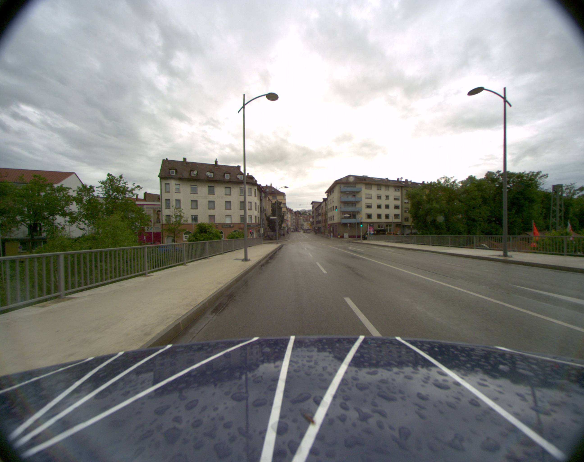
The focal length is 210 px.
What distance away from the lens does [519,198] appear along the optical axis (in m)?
50.5

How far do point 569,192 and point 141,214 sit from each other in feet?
384

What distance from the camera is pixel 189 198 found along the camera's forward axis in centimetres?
4229

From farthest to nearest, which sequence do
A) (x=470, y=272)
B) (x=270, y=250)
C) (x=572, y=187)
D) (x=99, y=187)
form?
(x=572, y=187) → (x=99, y=187) → (x=270, y=250) → (x=470, y=272)

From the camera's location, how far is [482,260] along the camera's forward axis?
41.6ft

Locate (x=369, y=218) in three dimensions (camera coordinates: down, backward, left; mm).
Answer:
(-4295, -60743, -22704)

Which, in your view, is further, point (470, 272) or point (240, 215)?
point (240, 215)

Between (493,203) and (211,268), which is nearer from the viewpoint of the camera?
(211,268)

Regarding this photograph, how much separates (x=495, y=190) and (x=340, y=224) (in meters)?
39.2

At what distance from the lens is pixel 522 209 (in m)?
51.3

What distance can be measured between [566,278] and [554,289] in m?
1.96

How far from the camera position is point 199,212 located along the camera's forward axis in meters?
43.1

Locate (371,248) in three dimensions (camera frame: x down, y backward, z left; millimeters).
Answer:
(2008, -27494, -10509)

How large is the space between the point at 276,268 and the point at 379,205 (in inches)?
2345

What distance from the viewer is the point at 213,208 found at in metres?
44.3

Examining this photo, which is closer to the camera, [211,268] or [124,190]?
[211,268]

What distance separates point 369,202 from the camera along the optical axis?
60608mm

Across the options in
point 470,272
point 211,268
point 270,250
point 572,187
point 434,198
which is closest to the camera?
point 211,268

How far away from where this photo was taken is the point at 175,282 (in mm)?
6699

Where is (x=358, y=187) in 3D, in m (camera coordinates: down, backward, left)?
(-13.33, -59.54, -19.00)

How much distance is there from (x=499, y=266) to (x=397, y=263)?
4759 mm

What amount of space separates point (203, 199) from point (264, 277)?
40.5 m

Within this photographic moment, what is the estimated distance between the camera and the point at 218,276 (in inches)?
295
